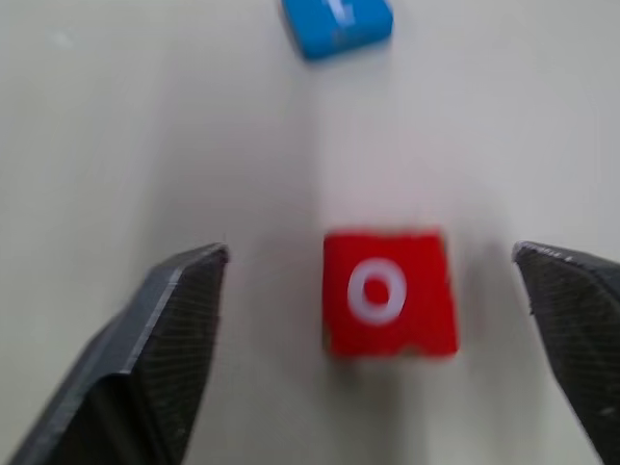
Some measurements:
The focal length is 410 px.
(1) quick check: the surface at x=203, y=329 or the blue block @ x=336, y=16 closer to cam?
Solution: The surface at x=203, y=329
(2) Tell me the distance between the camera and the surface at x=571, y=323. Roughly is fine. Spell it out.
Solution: Seventy-eight millimetres
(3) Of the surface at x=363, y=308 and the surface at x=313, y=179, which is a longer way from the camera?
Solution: The surface at x=313, y=179
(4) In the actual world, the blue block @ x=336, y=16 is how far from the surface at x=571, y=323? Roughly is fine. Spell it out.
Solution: One hundred fifteen millimetres
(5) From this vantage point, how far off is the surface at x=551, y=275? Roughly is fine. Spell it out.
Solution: Eighty-six millimetres
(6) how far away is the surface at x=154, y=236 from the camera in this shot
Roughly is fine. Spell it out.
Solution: One hundred seventeen millimetres
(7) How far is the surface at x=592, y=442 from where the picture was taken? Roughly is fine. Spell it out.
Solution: Seventy millimetres
